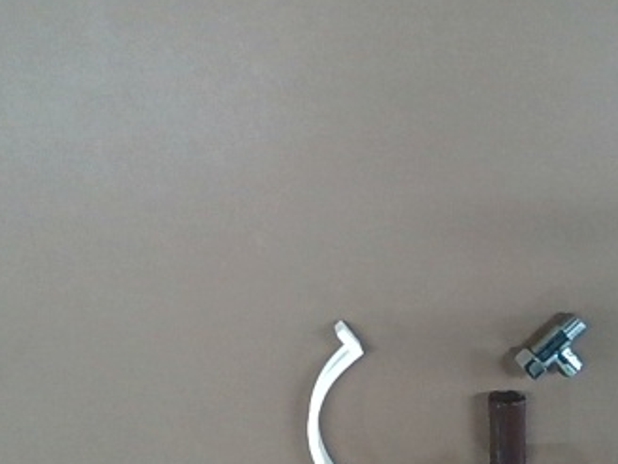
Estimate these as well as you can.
How far into the scene is the point at (430, 348), counting from the camera? Answer in centimetres. Use a full sentence.
The camera sees the point at (430, 348) at a depth of 57.7 centimetres.
Work out how far the point at (191, 168) is from the camera's viewpoint. Answer in centimetres. Use a full sentence.
From where the picture was taken, the point at (191, 168) is about 57.2 centimetres away.
Please report the distance between the lens and the point at (44, 312). Answer in centimetres. Use a full sentence.
The point at (44, 312) lies at roughly 59.2 centimetres from the camera.
The point at (488, 291): less than 40 centimetres from camera? (yes/no)
No.
what is distance of the point at (311, 415) to the camera
Answer in centimetres. Use a full sentence.
The point at (311, 415) has a depth from the camera of 56.9 centimetres.
Please report the distance between the lens and the point at (234, 125). Answer in centimetres. Use a full sentence.
The point at (234, 125) has a depth from the camera of 56.6 centimetres.
